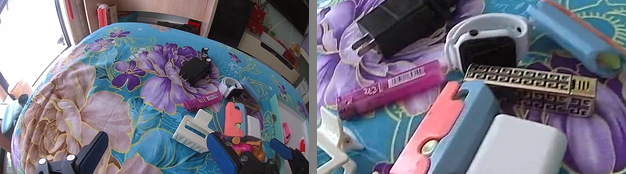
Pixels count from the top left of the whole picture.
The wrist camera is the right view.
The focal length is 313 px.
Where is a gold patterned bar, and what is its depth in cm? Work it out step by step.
Position in the image: (531, 86)
Opposite edges: (527, 111), (532, 69)
Size in the image = sqrt((532 - 527)**2 + (111 - 69)**2) = 42 px
Physical size ~ 2.6 cm
Distance = focal length * physical size / size in the image = 313 * 2.6 / 42 = 19.4 cm
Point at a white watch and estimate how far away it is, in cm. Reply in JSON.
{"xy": [487, 40], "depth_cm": 19.3}
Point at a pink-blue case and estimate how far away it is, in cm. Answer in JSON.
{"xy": [444, 137], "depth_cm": 15.7}
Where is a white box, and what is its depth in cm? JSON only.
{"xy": [515, 164], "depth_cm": 14.3}
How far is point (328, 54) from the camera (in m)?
0.26
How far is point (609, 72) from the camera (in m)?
0.19
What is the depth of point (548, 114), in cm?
18.7
